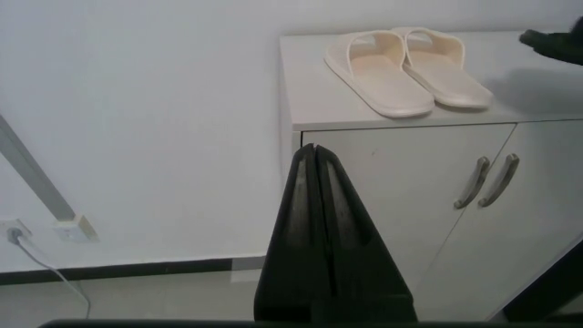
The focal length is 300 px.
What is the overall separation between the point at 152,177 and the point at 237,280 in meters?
0.407

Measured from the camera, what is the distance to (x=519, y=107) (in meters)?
0.309

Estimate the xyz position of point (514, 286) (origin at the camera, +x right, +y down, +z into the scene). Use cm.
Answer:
(43.8, 22.8, 57.7)

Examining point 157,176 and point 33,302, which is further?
point 33,302

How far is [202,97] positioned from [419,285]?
511 mm

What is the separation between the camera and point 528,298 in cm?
70.9

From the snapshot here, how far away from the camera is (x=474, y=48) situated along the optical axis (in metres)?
0.436

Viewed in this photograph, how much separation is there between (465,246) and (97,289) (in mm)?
926

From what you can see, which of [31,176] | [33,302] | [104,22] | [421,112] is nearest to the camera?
[421,112]

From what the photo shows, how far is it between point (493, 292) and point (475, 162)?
412 mm

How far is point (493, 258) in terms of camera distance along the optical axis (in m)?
0.493

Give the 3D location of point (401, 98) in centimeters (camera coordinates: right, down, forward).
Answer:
(10.8, -6.8, 28.8)

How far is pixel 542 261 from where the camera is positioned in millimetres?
514

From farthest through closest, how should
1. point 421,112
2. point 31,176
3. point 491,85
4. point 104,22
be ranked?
1. point 31,176
2. point 104,22
3. point 491,85
4. point 421,112

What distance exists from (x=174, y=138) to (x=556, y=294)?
2.845 ft

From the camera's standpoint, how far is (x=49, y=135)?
21.84 inches

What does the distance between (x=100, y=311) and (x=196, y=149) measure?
1.874ft

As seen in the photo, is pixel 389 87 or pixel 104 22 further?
pixel 104 22

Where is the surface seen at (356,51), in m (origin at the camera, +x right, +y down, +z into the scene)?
(0.079, -0.138, 0.350)

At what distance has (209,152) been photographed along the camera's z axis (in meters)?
0.609

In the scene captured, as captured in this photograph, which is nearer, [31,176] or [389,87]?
[389,87]

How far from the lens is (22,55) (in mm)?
463

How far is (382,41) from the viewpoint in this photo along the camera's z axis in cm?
34.4
